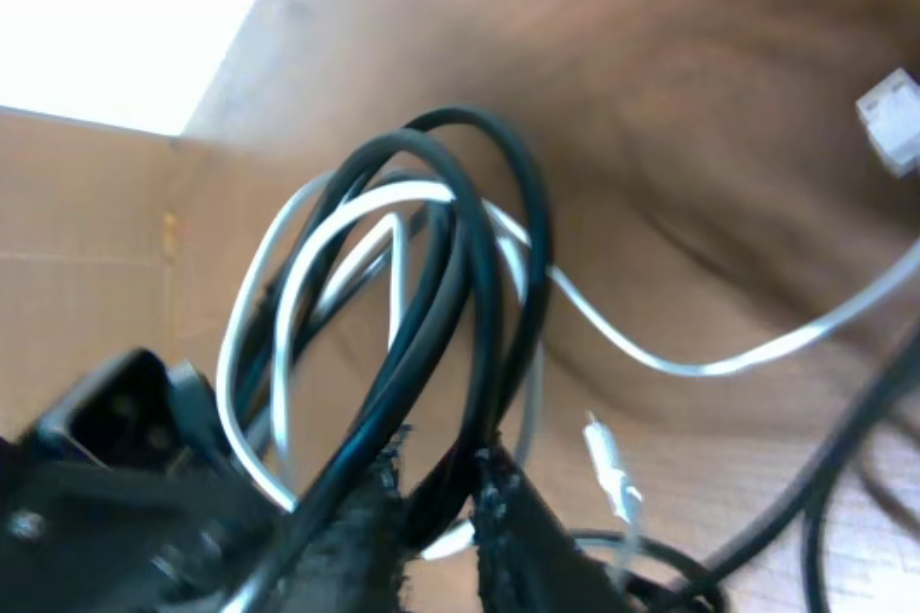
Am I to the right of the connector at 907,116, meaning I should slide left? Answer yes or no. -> No
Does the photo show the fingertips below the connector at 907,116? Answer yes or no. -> Yes
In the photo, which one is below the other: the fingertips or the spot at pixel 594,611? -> The spot at pixel 594,611
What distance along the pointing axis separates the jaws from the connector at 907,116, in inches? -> Approx. 3.1in
